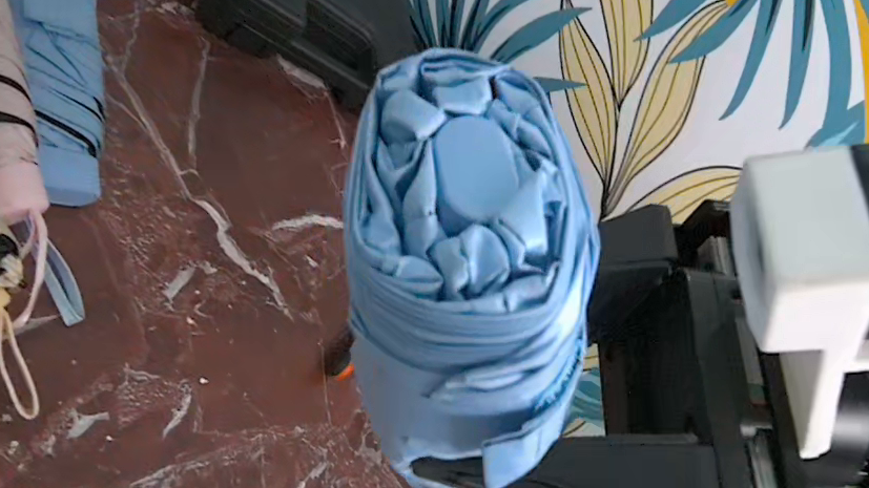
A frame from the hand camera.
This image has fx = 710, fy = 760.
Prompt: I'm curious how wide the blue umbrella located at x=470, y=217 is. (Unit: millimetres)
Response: 47 millimetres.

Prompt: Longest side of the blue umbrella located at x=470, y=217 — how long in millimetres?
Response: 80 millimetres.

